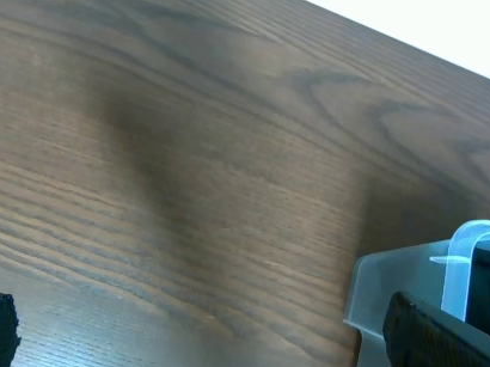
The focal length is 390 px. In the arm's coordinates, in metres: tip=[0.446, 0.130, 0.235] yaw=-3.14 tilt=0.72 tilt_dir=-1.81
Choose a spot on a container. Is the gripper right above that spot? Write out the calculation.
Container: pixel (424, 270)
Where the gripper would land: (129, 284)
Offset right in the image ~ 0.192 m
Offset up in the image ~ 0.014 m
Image right, in the arm's axes = (cos(yaw), sin(yaw)) = (cos(-3.14), sin(-3.14)) = (-1.000, -0.002)
Image up, in the arm's axes = (-sin(yaw), cos(yaw)) = (0.002, -1.000)
Move = offset right * image right + offset up * image up = 0.192 * (-1.000, -0.002) + 0.014 * (0.002, -1.000) = (-0.192, -0.014) m
Goal = tip + move = (0.446, 0.130) + (-0.192, -0.014) = (0.254, 0.116) m
Distance to move = sqrt((-0.192)**2 + (-0.014)**2) = 0.193 m
Lined up (within 0.02 m)? 0.193 >= 0.02, so no
